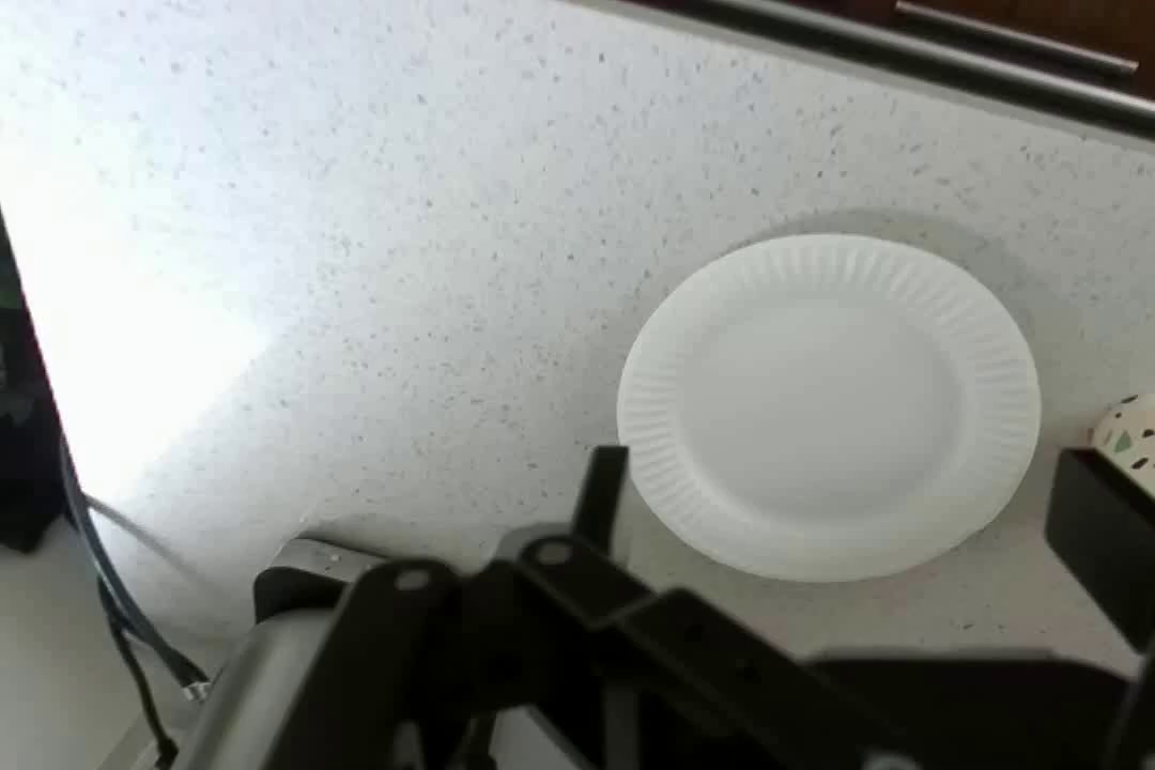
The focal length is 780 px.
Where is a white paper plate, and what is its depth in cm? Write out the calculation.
Location: (829, 394)
Edges: (617, 407), (1040, 407)
Apparent span = 1040 - 617 = 423 px
Real span: about 21.3 cm
Depth = focal length * real span / apparent span = 780 * 21.3 / 423 = 39.3 cm
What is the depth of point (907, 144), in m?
0.333
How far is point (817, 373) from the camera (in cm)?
40.2
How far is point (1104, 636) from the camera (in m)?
0.495
